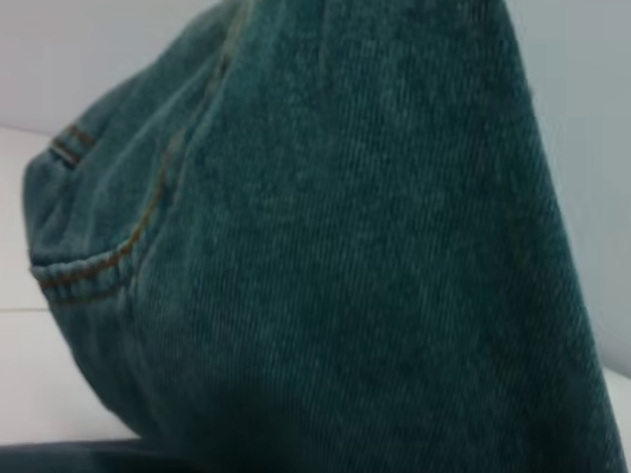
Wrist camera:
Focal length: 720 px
Prompt: Please report the distance between the lens and point 50,407. I need it in m. Format: JSON
Response: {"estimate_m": 0.344}

Prompt: Which object, point 604,187 or point 2,316, has more distance to the camera? Format: JSON
Response: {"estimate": "point 604,187"}

Prompt: does the camera sit more than 1 metre from point 628,238
Format: JSON
Response: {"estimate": false}

Prompt: From where the camera is, is point 554,19 the more distant one compared to point 12,308? Format: JSON
Response: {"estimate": true}

Prompt: Tell me how far into the scene point 587,166 sits, measured from the camera. I need it in m. Format: JSON
Response: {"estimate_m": 0.775}

